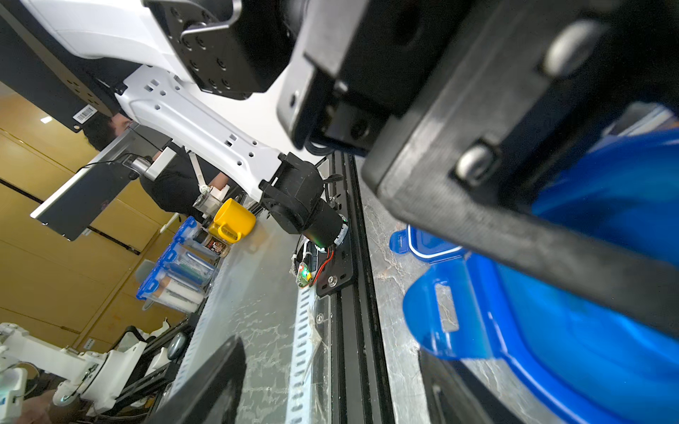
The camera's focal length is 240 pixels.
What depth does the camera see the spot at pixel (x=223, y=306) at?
Roughly 56.1 centimeters.

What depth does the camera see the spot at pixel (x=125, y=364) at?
Roughly 67.3 centimeters.

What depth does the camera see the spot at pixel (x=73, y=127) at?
Roughly 60.0 centimeters.

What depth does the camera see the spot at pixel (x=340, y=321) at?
Roughly 30.9 centimeters.

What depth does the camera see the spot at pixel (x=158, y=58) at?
Roughly 18.6 centimeters.

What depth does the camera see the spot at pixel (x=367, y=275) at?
Roughly 32.6 centimeters.

